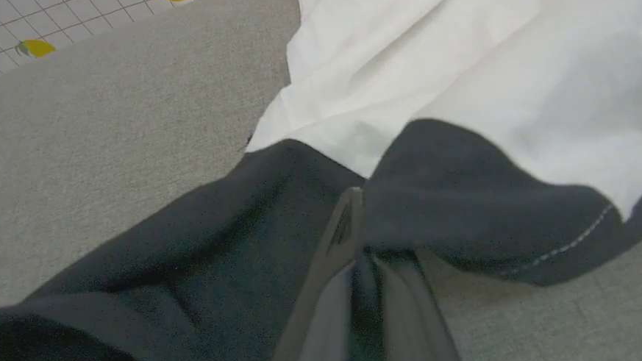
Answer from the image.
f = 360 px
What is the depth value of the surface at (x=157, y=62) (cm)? Close to 27.4 cm.
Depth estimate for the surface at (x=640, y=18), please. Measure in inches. 5.3 in from the camera.
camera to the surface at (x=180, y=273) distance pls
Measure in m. Depth: 0.154 m.
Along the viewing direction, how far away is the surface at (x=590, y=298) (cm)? It's roughly 11.8 cm from the lens.
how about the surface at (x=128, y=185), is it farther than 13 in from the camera no
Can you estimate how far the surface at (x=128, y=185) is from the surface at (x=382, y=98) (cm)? Approximately 14.5 cm.
